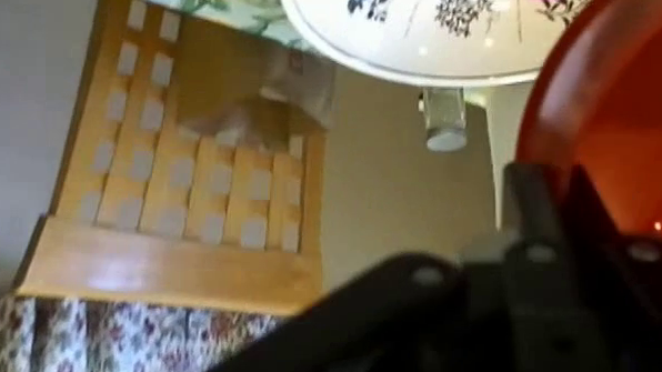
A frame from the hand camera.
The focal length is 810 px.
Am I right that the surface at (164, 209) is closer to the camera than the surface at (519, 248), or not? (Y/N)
N
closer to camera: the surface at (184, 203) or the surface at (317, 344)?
the surface at (317, 344)
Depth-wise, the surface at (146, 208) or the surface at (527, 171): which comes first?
the surface at (527, 171)
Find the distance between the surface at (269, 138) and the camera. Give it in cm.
approximately 106.7 centimeters
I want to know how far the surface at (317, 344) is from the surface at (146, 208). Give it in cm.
approximately 90.7 centimeters
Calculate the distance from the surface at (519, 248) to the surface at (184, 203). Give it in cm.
approximately 91.1 centimeters
